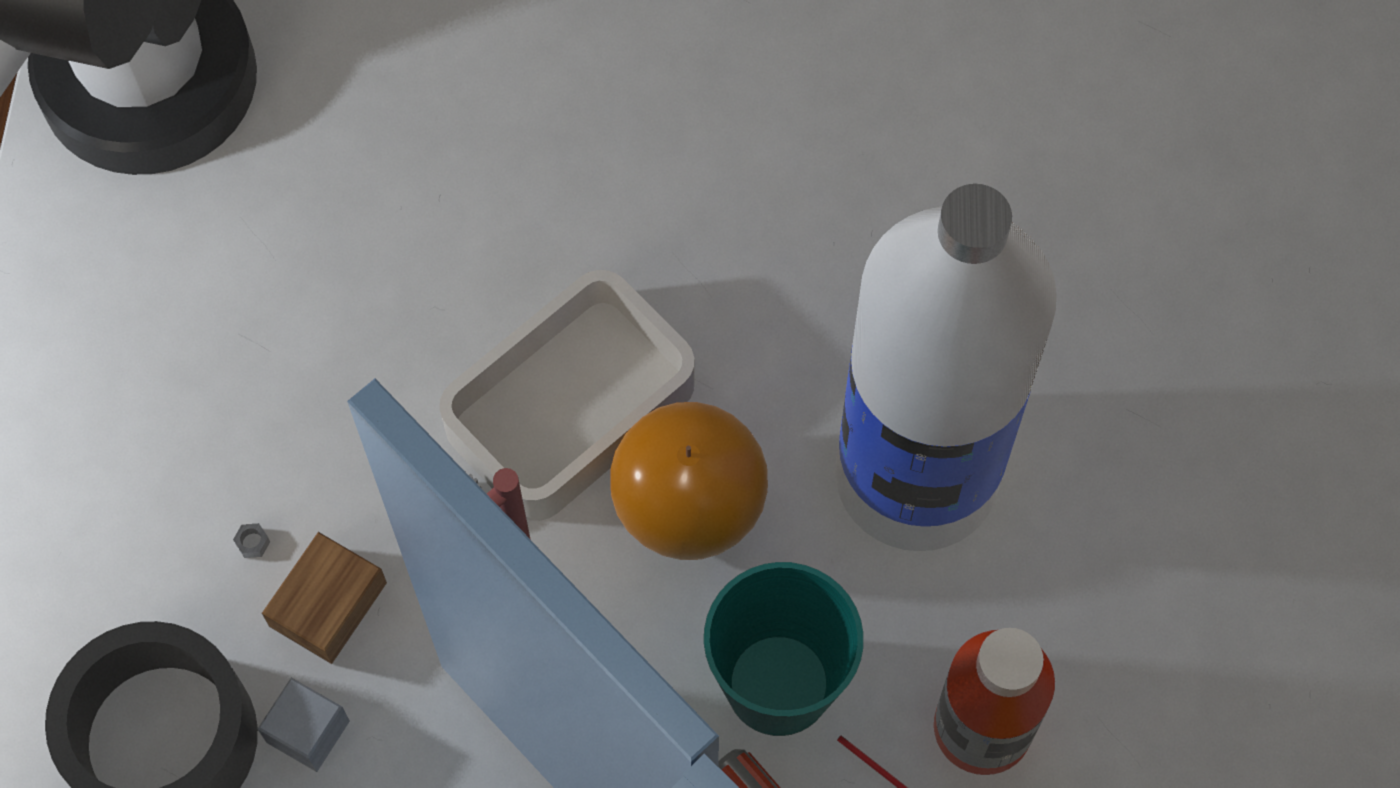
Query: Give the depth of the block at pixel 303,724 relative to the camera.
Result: 4.1 feet.
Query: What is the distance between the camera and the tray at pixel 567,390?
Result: 4.4 feet.
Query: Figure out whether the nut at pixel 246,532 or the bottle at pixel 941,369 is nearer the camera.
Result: The bottle.
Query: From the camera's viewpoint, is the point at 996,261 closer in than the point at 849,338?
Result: Yes.
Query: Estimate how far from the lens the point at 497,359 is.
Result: 4.3 feet.
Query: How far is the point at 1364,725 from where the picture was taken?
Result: 4.2 feet.
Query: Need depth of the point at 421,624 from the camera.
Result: 4.2 feet.
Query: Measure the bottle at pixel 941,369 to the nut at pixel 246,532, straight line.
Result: 1.4 feet.
